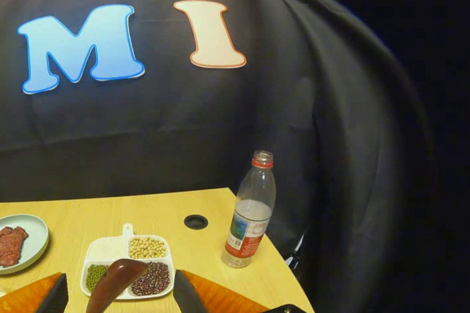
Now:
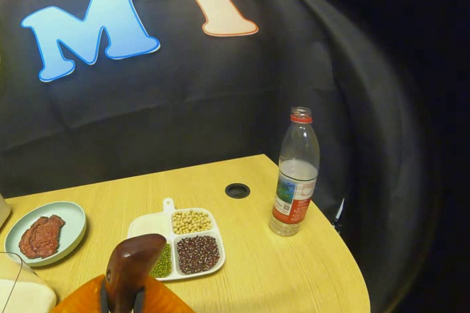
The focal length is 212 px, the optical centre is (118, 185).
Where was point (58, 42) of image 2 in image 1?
[48, 54]
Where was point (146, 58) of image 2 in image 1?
[128, 82]
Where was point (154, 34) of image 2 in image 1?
[141, 59]
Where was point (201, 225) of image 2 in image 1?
[156, 251]
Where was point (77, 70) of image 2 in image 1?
[60, 86]
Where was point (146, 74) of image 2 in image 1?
[126, 100]
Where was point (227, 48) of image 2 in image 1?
[210, 80]
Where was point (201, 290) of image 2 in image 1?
[148, 311]
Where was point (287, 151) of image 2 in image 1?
[244, 191]
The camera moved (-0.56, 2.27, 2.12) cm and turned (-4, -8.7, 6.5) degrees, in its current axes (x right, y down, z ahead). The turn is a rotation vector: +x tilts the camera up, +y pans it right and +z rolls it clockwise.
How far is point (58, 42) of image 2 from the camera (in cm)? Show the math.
Same point in image 1: (48, 54)
Lens distortion: too large to triangulate
Estimated depth ~ 40.8 cm
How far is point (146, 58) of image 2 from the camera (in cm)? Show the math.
Same point in image 1: (128, 82)
Lens distortion: too large to triangulate
Estimated depth ~ 40.5 cm
